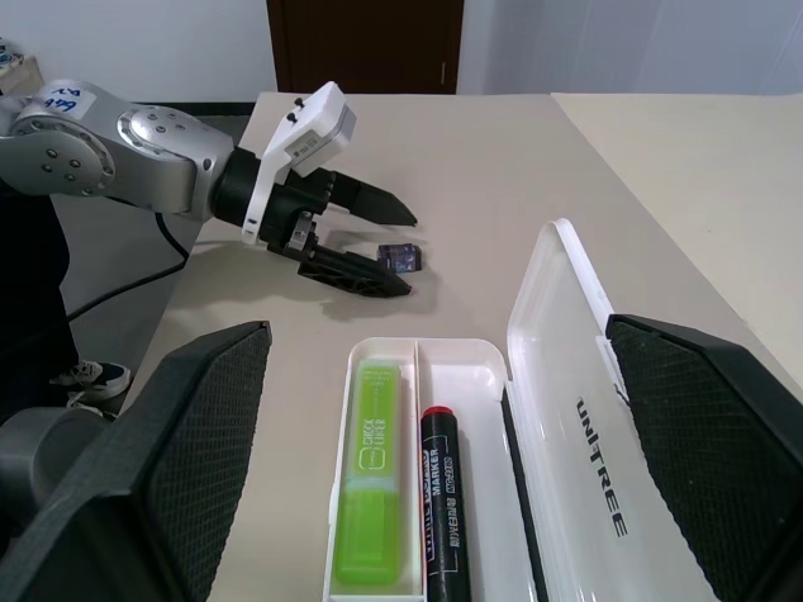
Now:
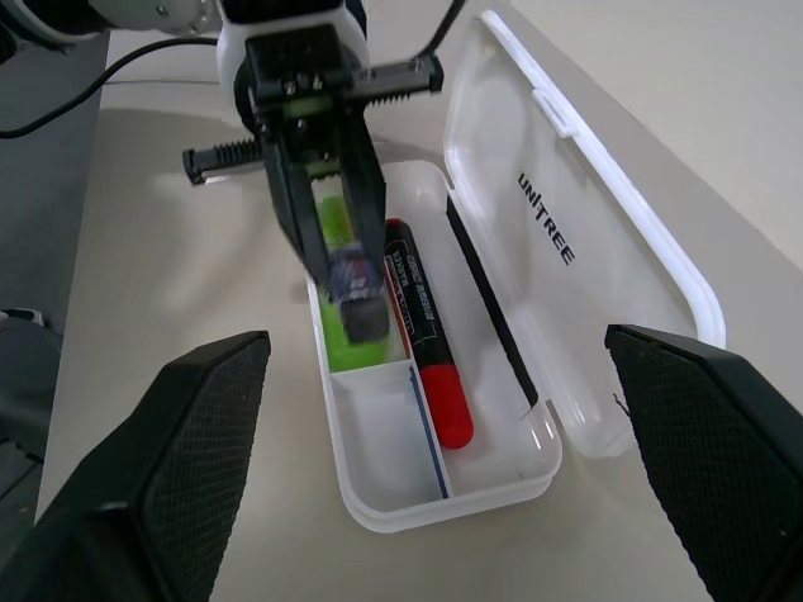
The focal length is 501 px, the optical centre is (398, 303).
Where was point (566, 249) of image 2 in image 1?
[621, 515]
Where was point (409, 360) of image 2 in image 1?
[421, 597]
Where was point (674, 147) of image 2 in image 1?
[777, 360]
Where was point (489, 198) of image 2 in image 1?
[546, 406]
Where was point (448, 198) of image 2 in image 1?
[505, 388]
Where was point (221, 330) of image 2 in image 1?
hidden
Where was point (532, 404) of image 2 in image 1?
out of view
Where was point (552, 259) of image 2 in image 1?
[605, 515]
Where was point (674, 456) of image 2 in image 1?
on the gripper
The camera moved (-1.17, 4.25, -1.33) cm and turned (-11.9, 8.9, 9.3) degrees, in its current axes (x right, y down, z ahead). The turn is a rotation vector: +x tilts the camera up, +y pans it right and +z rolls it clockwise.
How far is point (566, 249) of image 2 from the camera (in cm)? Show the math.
In image 1: (621, 515)
Lens distortion: small
Corrected for the turn = (621, 515) rotated by (11.9, -8.9, -9.3) degrees = (544, 365)
Parallax in y = 365 - 249 = 116 px
Pixels from centre = 365 - 303 = 62 px
Depth = (focal length × move down - pixels from centre × move ahead) / parallax = (501 × 4.25 - 62 × (-1.33)) / 116 = (2129.25 - (-82.46)) / 116 = 2211.71 / 116 = 19.1 cm
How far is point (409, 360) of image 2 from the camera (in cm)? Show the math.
In image 1: (421, 597)
Lens distortion: small
Corrected for the turn = (421, 597) rotated by (11.9, -8.9, -9.3) degrees = (380, 470)
Parallax in y = 470 - 360 = 110 px
Pixels from centre = 470 - 303 = 167 px
Depth = (focal length × move down - pixels from centre × move ahead) / parallax = (501 × 4.25 - 167 × (-1.33)) / 110 = (2129.25 - (-222.11)) / 110 = 2351.36 / 110 = 21.4 cm
